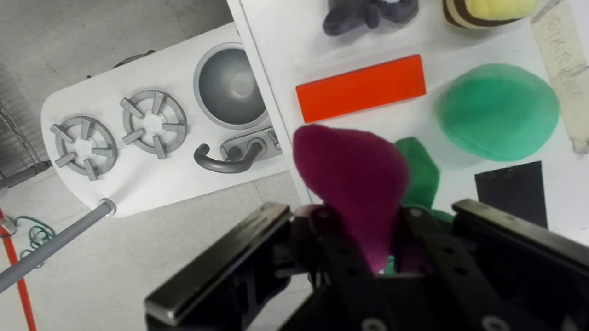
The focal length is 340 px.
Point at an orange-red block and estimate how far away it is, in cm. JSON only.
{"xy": [361, 88], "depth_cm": 24.8}
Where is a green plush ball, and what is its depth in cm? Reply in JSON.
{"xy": [499, 112], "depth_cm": 20.3}
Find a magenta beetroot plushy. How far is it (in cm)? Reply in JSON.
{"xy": [349, 166], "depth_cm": 15.1}
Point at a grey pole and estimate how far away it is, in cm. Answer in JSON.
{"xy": [60, 244], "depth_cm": 61.8}
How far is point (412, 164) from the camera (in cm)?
16.1
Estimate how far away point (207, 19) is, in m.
1.04
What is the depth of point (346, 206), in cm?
14.6
